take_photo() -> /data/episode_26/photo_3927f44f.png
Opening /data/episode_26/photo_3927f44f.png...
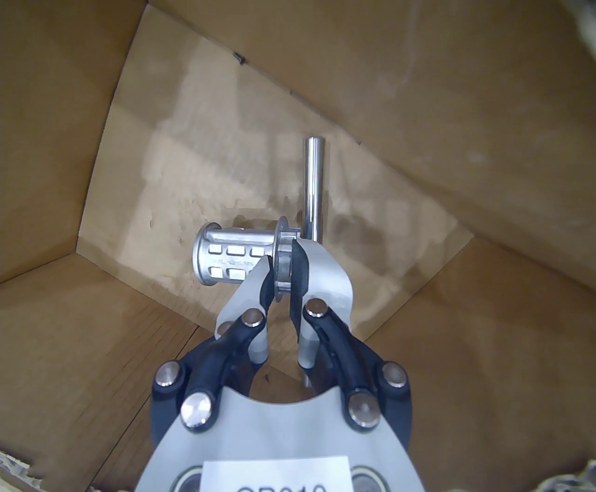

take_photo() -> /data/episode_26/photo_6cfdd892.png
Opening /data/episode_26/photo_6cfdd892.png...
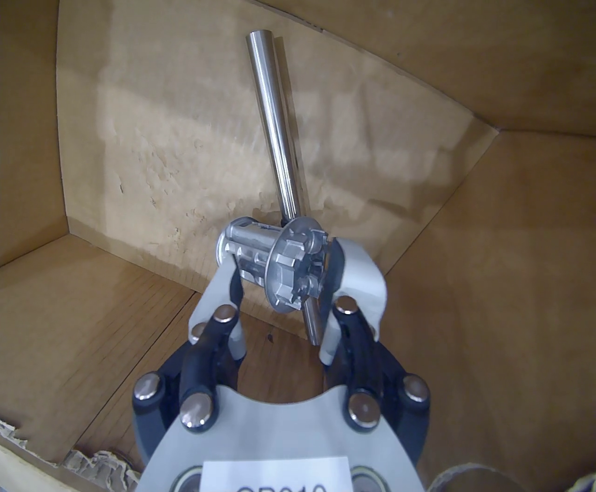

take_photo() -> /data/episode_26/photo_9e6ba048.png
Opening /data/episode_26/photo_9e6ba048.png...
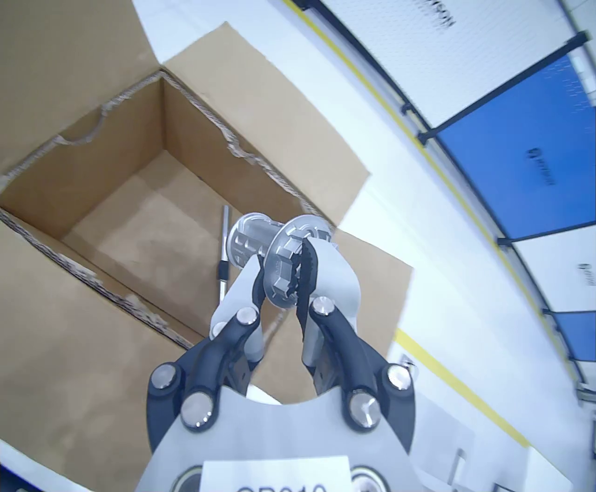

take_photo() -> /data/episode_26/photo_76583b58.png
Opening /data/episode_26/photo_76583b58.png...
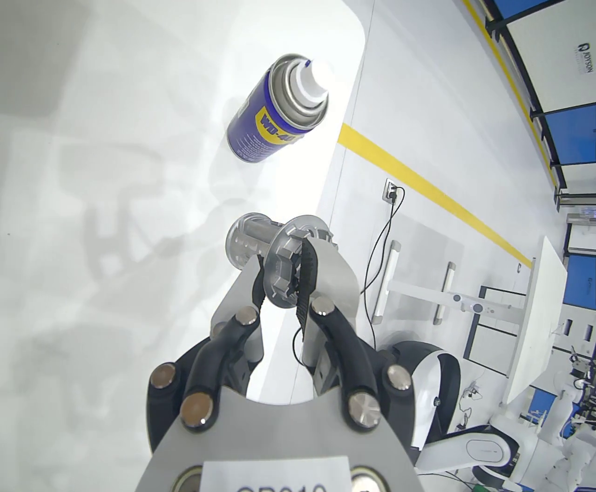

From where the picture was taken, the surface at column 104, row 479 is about 18.9 cm away.
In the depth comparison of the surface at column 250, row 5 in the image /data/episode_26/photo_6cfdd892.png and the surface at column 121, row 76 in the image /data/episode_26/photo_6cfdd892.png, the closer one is the surface at column 250, row 5 in the image /data/episode_26/photo_6cfdd892.png.
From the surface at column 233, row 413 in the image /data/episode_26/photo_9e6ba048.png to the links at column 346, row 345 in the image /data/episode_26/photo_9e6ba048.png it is 3.9 cm.
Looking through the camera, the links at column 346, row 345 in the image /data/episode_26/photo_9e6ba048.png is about 7.5 cm away.
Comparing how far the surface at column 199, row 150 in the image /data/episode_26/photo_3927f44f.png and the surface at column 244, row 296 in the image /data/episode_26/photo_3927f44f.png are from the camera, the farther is the surface at column 199, row 150 in the image /data/episode_26/photo_3927f44f.png.
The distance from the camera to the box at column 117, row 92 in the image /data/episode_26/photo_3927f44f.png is 15.9 cm.
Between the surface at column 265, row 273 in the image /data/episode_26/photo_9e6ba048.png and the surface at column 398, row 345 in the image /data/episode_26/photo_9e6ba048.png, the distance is 147.2 cm.
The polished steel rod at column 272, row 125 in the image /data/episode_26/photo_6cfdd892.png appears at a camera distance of 12.8 cm.
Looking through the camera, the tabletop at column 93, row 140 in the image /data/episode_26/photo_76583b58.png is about 16.0 cm away.
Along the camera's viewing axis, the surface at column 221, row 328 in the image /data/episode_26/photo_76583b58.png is 8.3 cm out.
